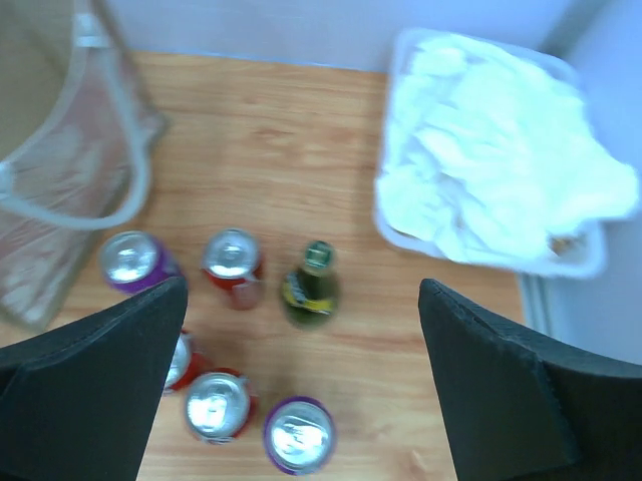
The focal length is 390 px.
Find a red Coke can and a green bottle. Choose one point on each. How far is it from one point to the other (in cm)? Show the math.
Red Coke can: pixel (233, 258), depth: about 39.0 cm
Green bottle: pixel (311, 288), depth: about 35.9 cm
Gap across the image: about 8.3 cm
Depth gap = 39.0 - 35.9 = 3.1 cm
Straight-line distance = sqrt(gap across the image^2 + depth gap^2) = sqrt(8.3^2 + 3.1^2) = 8.9 cm
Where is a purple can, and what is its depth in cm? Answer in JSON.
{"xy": [136, 263], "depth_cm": 38.5}
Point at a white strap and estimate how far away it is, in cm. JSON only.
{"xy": [130, 204], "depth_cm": 42.0}
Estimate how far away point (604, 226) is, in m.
0.47
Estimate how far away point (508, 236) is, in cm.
38.9
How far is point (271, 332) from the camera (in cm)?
47.7
